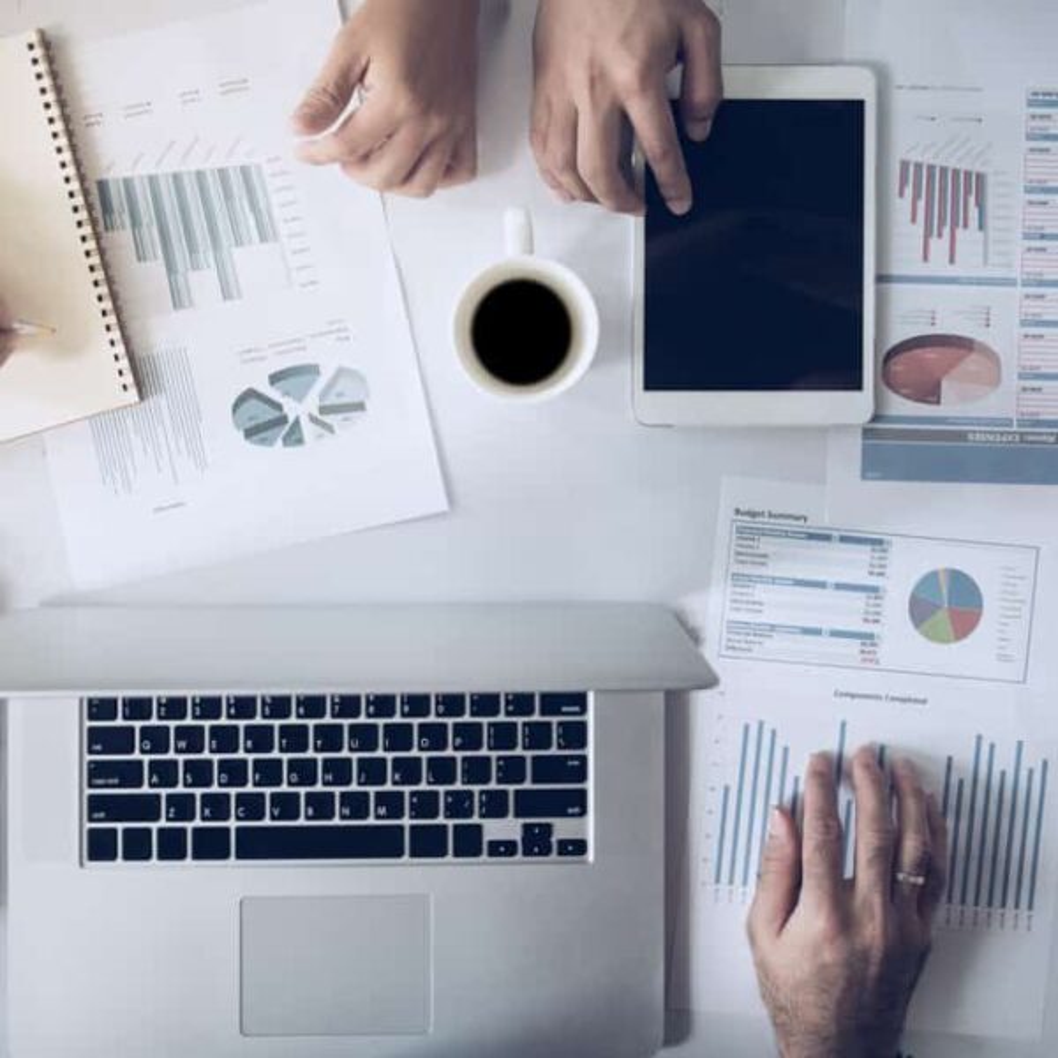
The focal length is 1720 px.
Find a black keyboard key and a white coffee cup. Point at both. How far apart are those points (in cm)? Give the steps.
Black keyboard key: at (320, 841), depth ≈ 92.6 cm
White coffee cup: at (551, 281), depth ≈ 90.7 cm
Offset in the image plane ≈ 32.4 cm
Depth offset = 92.6 − 90.7 = 1.9 cm
Straight-line distance = √(offset in the image plane² + depth offset²) = √(32.4² + 1.9²) = 32.5 cm
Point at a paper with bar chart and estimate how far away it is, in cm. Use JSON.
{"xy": [887, 693], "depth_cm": 96.7}
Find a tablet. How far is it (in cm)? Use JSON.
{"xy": [764, 261], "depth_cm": 92.9}
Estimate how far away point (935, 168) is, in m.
0.948
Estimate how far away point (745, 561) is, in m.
0.963
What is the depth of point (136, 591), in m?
0.963
